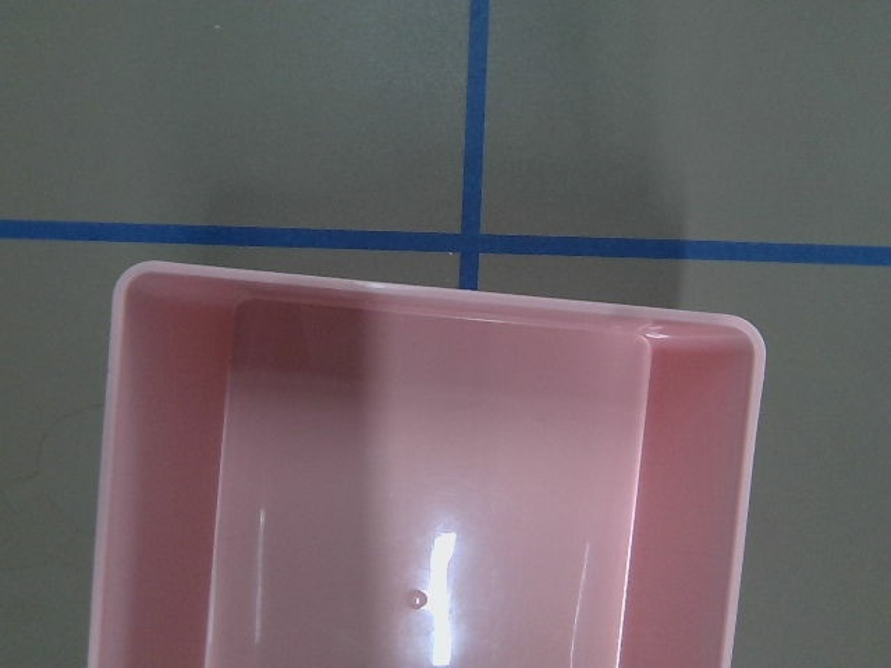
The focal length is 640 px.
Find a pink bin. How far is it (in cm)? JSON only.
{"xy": [359, 473], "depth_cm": 34.1}
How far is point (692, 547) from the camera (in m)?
0.276
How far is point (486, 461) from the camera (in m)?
0.340
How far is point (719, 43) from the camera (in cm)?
33.4
